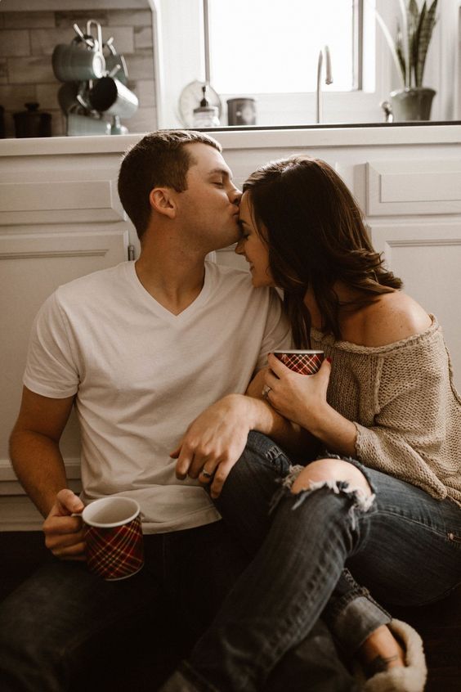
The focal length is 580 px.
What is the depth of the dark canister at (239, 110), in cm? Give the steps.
Edge pixels: (226, 112), (256, 112)
Actual size ~ 9.5 cm
Size in the image = 256 - 226 = 30 px
Depth = focal length * actual size / size in the image = 580 * 9.5 / 30 = 183.7 cm
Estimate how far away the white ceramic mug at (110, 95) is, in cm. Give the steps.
Edge pixels: (88, 98), (137, 98)
Actual size ~ 13.6 cm
Size in the image = 137 - 88 = 49 px
Depth = focal length * actual size / size in the image = 580 * 13.6 / 49 = 161.0 cm
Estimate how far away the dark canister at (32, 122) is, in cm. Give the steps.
Edge pixels: (12, 120), (51, 120)
Actual size ~ 11.9 cm
Size in the image = 51 - 12 = 39 px
Depth = focal length * actual size / size in the image = 580 * 11.9 / 39 = 177.0 cm
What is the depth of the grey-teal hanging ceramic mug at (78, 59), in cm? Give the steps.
Edge pixels: (51, 63), (105, 63)
Actual size ~ 15.4 cm
Size in the image = 105 - 51 = 54 px
Depth = focal length * actual size / size in the image = 580 * 15.4 / 54 = 165.4 cm
